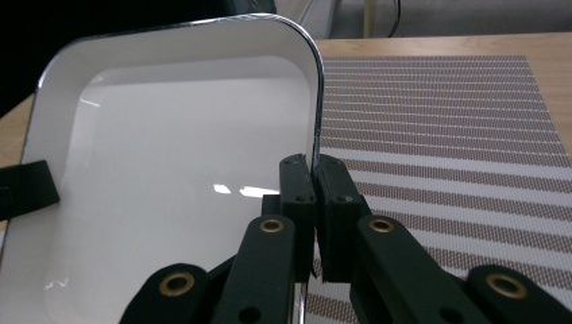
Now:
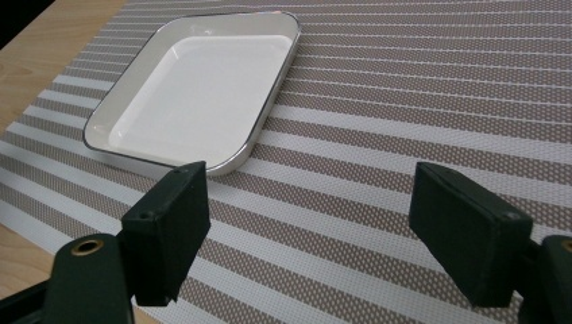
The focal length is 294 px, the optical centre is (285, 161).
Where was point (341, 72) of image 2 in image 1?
[387, 122]
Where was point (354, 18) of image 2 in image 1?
[383, 83]
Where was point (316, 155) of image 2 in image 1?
[389, 184]
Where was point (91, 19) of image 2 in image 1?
hidden
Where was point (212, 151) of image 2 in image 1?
hidden
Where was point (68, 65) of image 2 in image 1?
hidden
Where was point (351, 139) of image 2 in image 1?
[413, 171]
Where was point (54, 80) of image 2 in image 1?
hidden
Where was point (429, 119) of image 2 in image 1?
[468, 154]
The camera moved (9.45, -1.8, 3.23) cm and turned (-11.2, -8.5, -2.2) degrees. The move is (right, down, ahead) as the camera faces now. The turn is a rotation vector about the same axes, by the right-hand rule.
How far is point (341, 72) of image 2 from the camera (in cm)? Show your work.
In image 1: (387, 122)
Lens distortion: small
Without the rotation = (387, 122) rotated by (11.2, 8.5, 2.2) degrees = (448, 62)
Parallax in x = 448 − 341 = 107 px
Pixels from centre = 448 − 285 = 163 px
Depth = (focal length × move right − pixels from centre × move ahead) ÷ parallax = (294 × 9.45 − 163 × 3.23) ÷ 107 = (2778.3 − 526.49) ÷ 107 = 2251.81 ÷ 107 = 21.0 cm
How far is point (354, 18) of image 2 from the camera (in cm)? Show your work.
In image 1: (383, 83)
Lens distortion: small
Without the rotation = (383, 83) rotated by (11.2, 8.5, 2.2) degrees = (449, 15)
Parallax in x = 449 − 354 = 95 px
Pixels from centre = 449 − 285 = 164 px
Depth = (focal length × move right − pixels from centre × move ahead) ÷ parallax = (294 × 9.45 − 164 × 3.23) ÷ 95 = (2778.3 − 529.72) ÷ 95 = 2248.58 ÷ 95 = 23.7 cm
